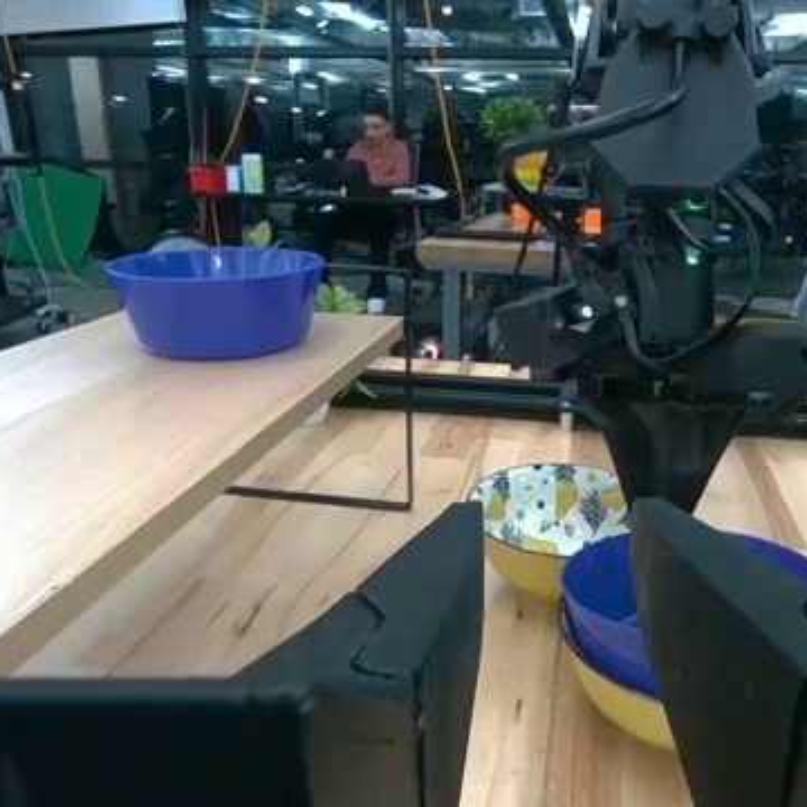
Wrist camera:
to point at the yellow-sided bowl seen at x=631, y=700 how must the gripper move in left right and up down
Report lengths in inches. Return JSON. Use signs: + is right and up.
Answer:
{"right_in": 1.7, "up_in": -6.1}
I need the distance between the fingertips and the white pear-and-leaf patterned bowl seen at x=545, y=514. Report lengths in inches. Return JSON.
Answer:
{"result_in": 15.3}
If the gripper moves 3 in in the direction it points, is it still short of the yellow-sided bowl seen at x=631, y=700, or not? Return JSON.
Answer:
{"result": true}
